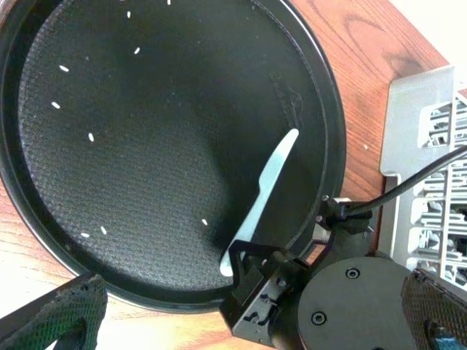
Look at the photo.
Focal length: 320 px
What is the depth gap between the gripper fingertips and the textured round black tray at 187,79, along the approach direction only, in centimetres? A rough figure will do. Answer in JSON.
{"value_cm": 25}
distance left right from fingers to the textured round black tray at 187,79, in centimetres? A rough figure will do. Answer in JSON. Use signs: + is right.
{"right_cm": -7}
